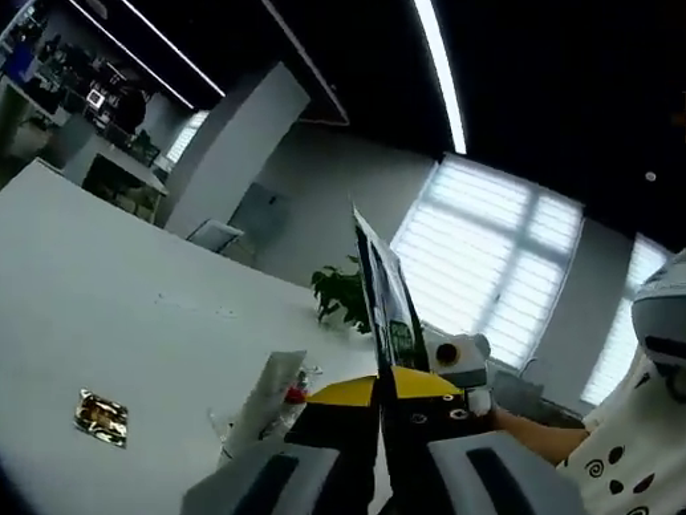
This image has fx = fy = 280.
Prompt: Seen from the camera, which is farther off, the spot at pixel (x=296, y=128) or the spot at pixel (x=219, y=278)?
Response: the spot at pixel (x=296, y=128)

Prompt: what is distance of the spot at pixel (x=224, y=109) to the camera
Response: 2.61 meters

Prompt: Between the spot at pixel (x=333, y=333) and the spot at pixel (x=548, y=284), what's closest to the camera?
Response: the spot at pixel (x=333, y=333)

